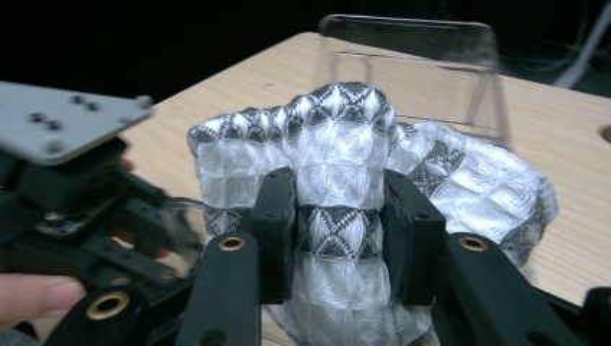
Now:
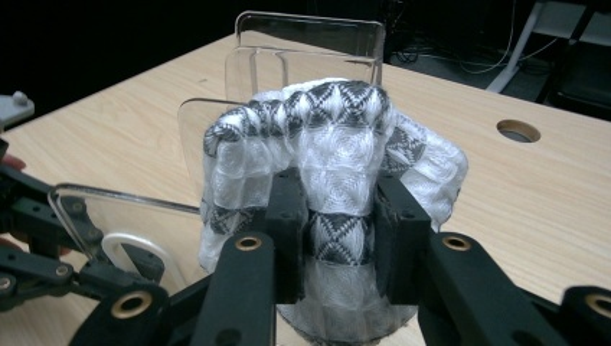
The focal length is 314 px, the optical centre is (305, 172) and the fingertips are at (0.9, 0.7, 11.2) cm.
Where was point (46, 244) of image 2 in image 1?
[150, 245]
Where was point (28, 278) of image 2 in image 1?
[138, 279]
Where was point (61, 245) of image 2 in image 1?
[162, 247]
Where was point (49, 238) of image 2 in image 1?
[153, 239]
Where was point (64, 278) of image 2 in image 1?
[169, 282]
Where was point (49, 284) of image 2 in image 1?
[157, 287]
